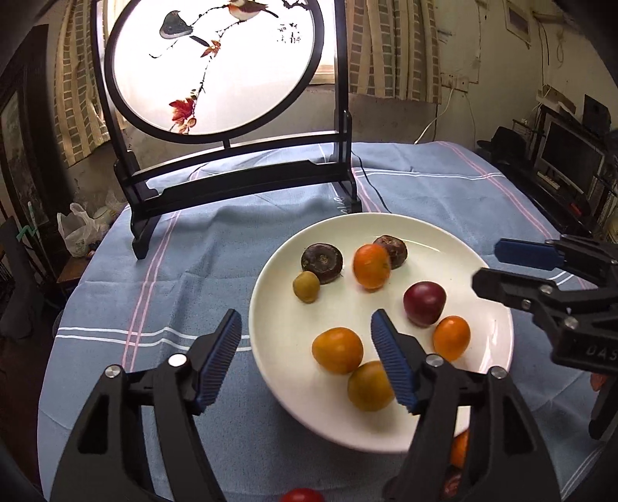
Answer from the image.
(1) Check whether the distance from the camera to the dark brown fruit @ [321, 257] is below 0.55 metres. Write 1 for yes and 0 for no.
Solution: 1
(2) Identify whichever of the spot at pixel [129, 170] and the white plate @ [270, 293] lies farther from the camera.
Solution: The spot at pixel [129, 170].
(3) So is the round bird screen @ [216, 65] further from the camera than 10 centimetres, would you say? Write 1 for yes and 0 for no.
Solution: 1
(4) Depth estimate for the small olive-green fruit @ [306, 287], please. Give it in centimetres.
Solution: About 22 centimetres.
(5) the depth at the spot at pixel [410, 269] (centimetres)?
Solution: About 25 centimetres.
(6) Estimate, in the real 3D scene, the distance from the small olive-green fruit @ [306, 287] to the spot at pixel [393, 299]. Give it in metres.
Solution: About 0.09 metres.
